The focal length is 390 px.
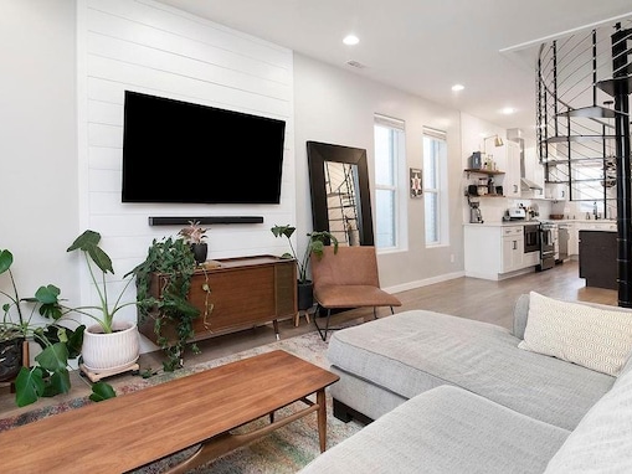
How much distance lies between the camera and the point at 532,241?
22.8ft

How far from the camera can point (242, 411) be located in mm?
1489

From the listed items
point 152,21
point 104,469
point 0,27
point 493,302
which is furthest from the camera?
point 493,302

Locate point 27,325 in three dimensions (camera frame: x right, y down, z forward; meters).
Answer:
(-1.89, 0.59, 2.63)

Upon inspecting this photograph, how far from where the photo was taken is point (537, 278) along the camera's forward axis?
639 cm

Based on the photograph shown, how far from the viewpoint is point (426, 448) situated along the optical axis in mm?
1125

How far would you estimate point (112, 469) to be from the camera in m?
1.15

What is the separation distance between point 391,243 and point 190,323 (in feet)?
10.8

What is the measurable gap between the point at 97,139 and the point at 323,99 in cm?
243

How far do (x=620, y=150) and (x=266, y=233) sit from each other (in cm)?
373

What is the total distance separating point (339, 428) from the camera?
2010 millimetres

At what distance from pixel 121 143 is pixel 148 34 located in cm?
94

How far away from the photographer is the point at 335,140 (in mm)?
4584

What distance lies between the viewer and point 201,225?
11.6 ft

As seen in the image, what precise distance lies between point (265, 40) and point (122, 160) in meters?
1.88

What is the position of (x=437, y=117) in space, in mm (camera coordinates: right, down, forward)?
(1919, -1881, 5988)

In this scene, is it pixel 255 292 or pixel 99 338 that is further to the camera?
pixel 255 292

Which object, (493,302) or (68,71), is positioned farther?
(493,302)

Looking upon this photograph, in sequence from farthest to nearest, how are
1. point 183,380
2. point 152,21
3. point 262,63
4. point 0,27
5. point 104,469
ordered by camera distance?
point 262,63 → point 152,21 → point 0,27 → point 183,380 → point 104,469

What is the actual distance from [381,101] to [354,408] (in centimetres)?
419

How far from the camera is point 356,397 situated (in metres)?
1.98

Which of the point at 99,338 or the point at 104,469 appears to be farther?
the point at 99,338

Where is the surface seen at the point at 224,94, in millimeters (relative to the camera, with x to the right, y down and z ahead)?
(-852, -1327, 3642)
